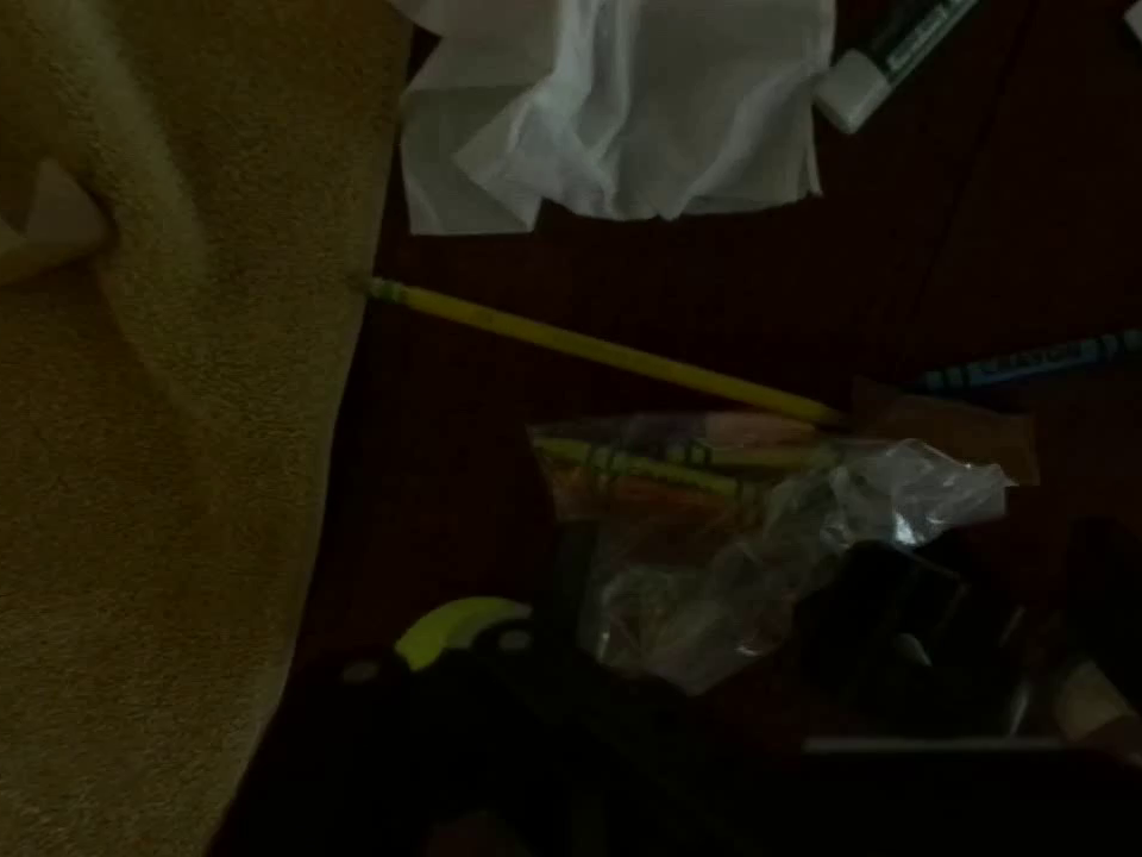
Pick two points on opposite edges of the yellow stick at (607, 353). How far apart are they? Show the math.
True span ~ 16.5 cm
Endpoints: (372, 286), (844, 421)
Apparent span = sqrt((844 - 372)**2 + (421 - 286)**2) = 491 px
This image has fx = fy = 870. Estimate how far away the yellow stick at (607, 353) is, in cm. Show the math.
Distance from the camera = focal length * true span / apparent span = 870 * 16.5 / 491 = 29.2 cm
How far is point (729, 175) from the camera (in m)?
0.28
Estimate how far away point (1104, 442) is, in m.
0.30
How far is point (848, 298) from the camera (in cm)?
29.3
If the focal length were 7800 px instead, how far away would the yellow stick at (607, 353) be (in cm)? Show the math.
Distance from the camera = focal length * true span / apparent span = 7800 * 16.5 / 491 = 262.1 cm
